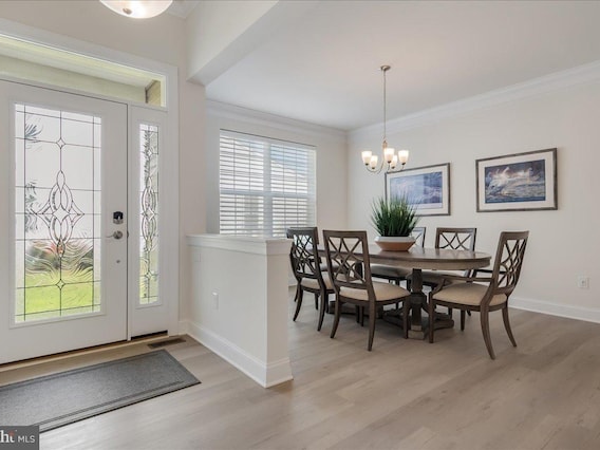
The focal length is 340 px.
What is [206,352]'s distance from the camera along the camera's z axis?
2.69 meters

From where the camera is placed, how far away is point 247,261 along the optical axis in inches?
93.0

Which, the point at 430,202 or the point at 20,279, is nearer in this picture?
the point at 20,279

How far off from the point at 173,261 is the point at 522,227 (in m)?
3.94

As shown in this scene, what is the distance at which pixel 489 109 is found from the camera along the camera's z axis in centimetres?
430

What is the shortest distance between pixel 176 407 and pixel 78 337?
52.5 inches

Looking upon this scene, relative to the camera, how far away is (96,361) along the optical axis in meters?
2.51

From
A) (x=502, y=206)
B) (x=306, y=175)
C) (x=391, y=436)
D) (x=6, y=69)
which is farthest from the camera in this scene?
(x=306, y=175)

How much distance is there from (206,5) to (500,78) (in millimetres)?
3226

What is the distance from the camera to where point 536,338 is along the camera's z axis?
2999mm

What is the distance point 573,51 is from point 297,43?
2.65 meters

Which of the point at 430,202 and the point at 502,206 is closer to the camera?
the point at 502,206

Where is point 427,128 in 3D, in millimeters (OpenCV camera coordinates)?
(1893, -1434, 4995)

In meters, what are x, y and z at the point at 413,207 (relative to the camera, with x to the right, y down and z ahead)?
(1.74, -0.27, 5.16)

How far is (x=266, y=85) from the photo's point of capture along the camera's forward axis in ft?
13.3

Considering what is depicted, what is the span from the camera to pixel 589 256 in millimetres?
3540

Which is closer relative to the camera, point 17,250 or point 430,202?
point 17,250

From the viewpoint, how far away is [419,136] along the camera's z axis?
510 centimetres

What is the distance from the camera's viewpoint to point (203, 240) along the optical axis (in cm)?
292

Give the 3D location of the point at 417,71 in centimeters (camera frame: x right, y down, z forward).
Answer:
(128, -167, 366)

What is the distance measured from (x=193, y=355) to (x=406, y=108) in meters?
4.19

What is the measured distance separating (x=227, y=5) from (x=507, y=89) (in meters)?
3.42

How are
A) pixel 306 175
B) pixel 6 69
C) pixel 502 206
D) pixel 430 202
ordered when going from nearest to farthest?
1. pixel 6 69
2. pixel 502 206
3. pixel 430 202
4. pixel 306 175
